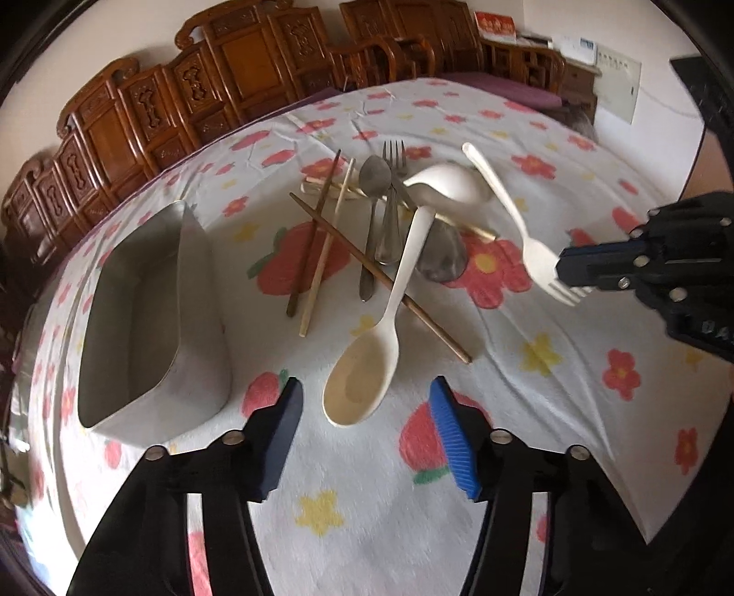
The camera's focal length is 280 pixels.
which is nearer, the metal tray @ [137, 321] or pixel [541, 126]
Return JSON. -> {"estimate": "metal tray @ [137, 321]"}
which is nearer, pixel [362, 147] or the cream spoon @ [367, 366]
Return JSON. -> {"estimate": "cream spoon @ [367, 366]"}
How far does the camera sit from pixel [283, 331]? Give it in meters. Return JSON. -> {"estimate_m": 0.179}
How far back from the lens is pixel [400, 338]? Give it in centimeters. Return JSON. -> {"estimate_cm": 16.3}
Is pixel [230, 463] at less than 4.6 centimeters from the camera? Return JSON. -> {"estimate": false}
